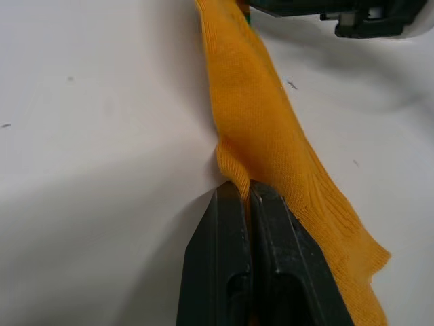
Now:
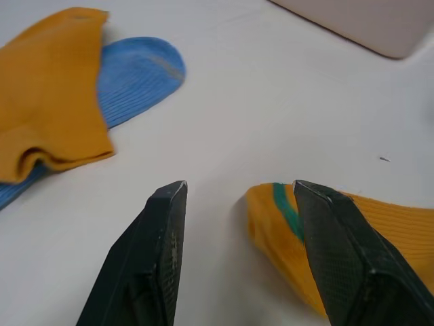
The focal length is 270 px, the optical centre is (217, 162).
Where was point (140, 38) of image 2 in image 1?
out of view
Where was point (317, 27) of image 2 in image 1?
out of view
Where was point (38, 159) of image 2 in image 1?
out of view
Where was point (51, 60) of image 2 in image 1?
out of view
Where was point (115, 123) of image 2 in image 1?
out of view
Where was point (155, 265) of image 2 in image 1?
on the gripper
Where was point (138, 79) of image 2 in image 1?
out of view
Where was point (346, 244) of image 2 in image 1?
on the gripper
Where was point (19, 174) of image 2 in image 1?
out of view
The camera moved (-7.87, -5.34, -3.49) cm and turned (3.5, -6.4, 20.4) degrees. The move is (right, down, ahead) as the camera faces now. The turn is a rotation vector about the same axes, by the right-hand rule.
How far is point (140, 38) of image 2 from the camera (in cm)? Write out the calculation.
Match in image 1: out of view, so can't triangulate
Estimated depth ≈ 23.8 cm
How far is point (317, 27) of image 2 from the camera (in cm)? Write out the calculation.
Match in image 1: out of view, so can't triangulate
Estimated depth ≈ 34.6 cm
